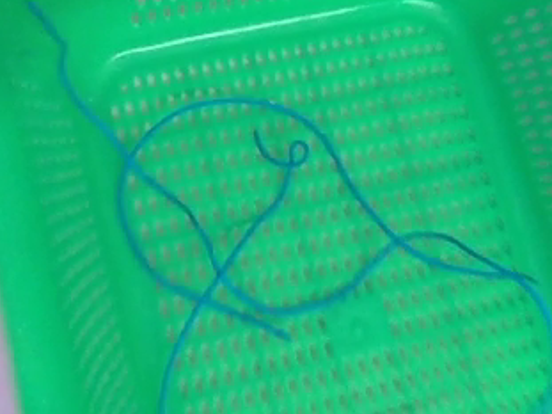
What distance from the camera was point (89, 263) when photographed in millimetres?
266

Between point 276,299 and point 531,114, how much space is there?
14.4cm

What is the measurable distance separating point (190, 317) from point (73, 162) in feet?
0.267

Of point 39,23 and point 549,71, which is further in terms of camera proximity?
point 549,71

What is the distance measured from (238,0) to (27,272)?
0.168m

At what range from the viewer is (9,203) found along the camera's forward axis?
0.213 meters

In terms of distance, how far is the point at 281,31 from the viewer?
33.6cm

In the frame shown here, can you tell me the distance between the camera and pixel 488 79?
0.337 meters

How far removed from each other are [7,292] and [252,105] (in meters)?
0.158

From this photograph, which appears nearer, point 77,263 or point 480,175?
point 77,263

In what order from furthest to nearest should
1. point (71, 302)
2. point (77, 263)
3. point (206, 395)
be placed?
point (206, 395)
point (77, 263)
point (71, 302)

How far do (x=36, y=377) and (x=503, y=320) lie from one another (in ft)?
0.707

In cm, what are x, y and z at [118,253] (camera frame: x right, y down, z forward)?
(-6.8, 2.0, 29.8)

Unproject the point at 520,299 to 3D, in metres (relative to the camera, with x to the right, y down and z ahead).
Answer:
(0.116, 0.044, 0.329)

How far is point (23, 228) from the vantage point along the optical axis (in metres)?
0.213

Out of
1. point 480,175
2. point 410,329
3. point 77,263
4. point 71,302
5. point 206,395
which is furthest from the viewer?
point 480,175

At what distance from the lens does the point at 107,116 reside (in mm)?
314

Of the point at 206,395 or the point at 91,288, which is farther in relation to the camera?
the point at 206,395

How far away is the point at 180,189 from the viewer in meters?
0.313

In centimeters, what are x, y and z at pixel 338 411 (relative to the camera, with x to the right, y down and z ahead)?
(2.7, 9.0, 30.4)

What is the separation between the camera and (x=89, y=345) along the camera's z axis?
0.779 ft

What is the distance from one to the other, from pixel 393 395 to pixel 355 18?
0.179m

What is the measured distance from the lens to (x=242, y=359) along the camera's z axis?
0.991ft
